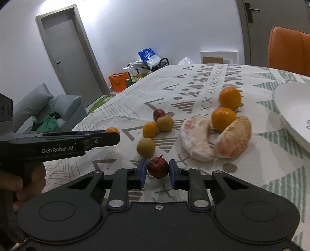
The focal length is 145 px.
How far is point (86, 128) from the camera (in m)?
0.315
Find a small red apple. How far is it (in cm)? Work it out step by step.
Pixel: (158, 167)
Edge pixels: (150, 174), (167, 161)
Span in the image = √((167 - 150)² + (174 - 161)²) = 21 px
Real span ≈ 1.9 cm
Depth = focal length · real span / span in the image = 145 · 1.9 / 21 = 13.1 cm
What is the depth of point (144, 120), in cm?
27.6
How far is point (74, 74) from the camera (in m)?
2.129
